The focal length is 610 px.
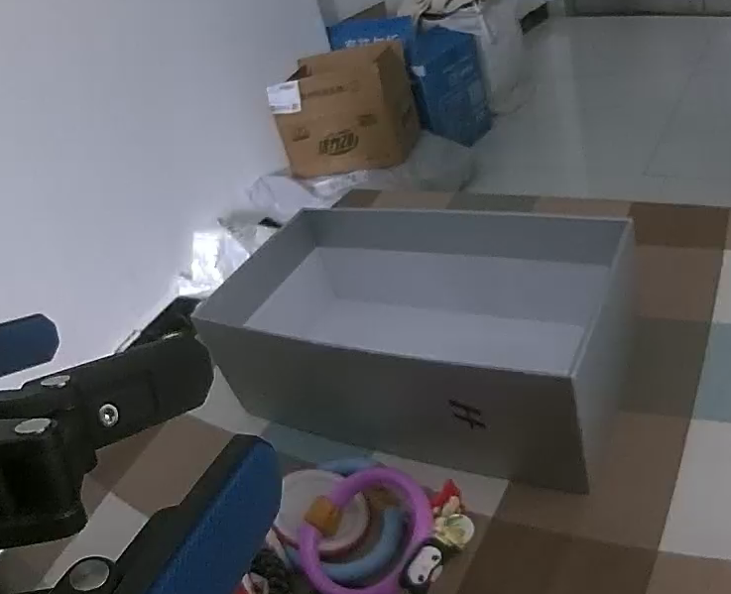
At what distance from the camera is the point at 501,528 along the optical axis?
21.4cm

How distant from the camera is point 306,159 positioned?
4.239 feet

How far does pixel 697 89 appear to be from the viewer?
1.447m

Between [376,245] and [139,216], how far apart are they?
3.060ft

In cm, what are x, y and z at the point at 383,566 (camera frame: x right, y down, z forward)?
(0.2, 10.0, 21.5)

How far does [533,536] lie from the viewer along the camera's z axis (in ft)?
0.675

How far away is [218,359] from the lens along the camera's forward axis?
29.2 centimetres

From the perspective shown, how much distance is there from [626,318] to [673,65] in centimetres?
178.5

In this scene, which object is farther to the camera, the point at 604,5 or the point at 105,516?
the point at 604,5

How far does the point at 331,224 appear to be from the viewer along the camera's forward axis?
334 millimetres

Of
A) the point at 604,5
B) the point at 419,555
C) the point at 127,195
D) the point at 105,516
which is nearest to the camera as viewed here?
the point at 419,555

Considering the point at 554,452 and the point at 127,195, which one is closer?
the point at 554,452

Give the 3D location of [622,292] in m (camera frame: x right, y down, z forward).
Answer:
(0.102, -0.001, 0.229)

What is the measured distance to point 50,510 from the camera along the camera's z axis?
0.098 meters

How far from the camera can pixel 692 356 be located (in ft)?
0.800

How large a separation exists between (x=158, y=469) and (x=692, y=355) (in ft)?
0.886

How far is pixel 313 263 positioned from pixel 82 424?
239mm

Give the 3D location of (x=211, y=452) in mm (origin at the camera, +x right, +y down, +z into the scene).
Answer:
(-81, 77, 298)

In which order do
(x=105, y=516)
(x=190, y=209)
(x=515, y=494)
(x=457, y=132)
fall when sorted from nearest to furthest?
1. (x=515, y=494)
2. (x=105, y=516)
3. (x=190, y=209)
4. (x=457, y=132)

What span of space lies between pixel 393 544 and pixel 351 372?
0.220 ft

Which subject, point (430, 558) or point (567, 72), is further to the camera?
point (567, 72)

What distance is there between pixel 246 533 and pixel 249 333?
6.47 inches

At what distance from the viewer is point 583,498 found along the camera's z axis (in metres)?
0.211
